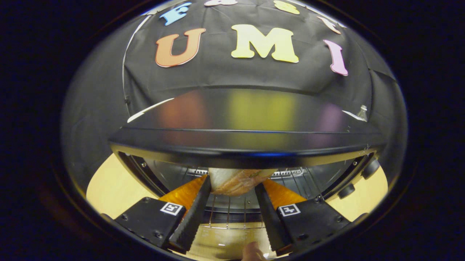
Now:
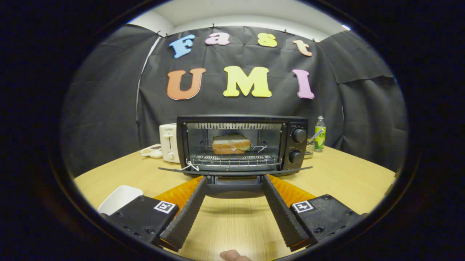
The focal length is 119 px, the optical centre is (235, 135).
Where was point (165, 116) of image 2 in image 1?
[155, 89]
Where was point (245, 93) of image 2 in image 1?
[263, 55]
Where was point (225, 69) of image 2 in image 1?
[233, 27]
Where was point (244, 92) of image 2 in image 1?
[261, 53]
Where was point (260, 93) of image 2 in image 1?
[284, 57]
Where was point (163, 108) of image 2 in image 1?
[153, 79]
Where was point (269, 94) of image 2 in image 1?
[296, 59]
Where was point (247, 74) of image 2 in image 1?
[264, 34]
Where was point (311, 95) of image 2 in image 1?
[345, 72]
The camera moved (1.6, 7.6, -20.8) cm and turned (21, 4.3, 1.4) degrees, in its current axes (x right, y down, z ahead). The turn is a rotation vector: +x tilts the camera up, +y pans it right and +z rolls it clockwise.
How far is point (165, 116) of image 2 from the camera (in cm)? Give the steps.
Same point in image 1: (155, 89)
Lens distortion: too large to triangulate
Depth ≈ 76.0 cm
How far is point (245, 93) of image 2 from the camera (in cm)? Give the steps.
Same point in image 1: (263, 55)
Lens distortion: too large to triangulate
Depth ≈ 78.8 cm
